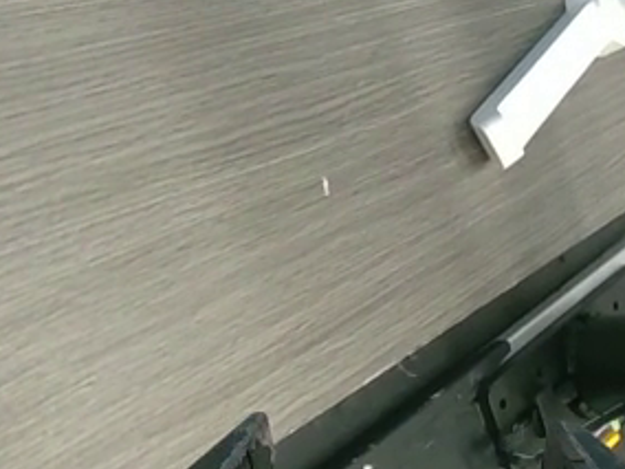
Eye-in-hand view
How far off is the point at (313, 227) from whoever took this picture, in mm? ~414 mm
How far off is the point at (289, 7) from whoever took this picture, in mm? ~421 mm
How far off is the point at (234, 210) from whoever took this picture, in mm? ~385 mm
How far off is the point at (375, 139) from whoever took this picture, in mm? ~447 mm
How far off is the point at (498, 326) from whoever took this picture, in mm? ~500 mm
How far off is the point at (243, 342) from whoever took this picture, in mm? ~379 mm
